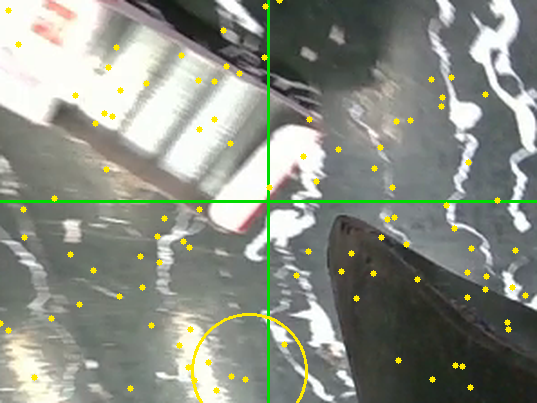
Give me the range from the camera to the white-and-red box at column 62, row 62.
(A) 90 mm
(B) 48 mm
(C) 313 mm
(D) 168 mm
D
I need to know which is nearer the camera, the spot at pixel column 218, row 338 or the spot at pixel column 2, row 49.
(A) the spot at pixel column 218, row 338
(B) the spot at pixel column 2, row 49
B
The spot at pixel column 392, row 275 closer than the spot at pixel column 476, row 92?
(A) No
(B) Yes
B
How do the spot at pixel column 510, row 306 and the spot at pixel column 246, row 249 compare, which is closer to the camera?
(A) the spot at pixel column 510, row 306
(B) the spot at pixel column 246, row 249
A
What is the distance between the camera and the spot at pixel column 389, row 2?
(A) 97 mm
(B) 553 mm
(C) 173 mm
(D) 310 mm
C
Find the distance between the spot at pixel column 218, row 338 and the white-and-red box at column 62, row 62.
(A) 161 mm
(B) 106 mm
B
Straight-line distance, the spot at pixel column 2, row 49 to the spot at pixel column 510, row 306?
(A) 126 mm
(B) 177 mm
A
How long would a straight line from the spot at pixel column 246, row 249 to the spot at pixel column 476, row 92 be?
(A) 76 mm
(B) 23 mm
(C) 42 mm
A
